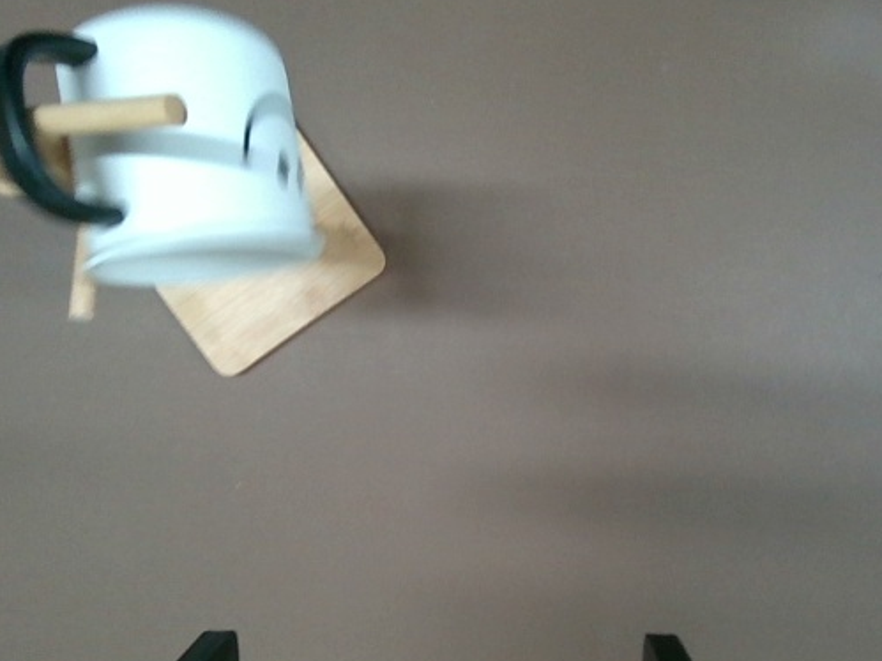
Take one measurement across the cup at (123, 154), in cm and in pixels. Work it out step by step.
True size ≈ 10.4 cm
Endpoints: (10, 178), (294, 119)
Apparent size = √((294 - 10)² + (178 - 119)²) = 290 px
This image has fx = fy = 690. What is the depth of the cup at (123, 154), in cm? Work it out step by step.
Depth = focal length × true size / apparent size = 690 × 10.4 / 290 = 24.7 cm
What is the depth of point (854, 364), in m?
0.550
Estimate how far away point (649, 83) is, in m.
0.523
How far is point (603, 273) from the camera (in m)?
0.540
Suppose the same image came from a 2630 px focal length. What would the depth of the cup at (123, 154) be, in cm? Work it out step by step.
Depth = focal length × true size / apparent size = 2630 × 10.4 / 290 = 94.3 cm
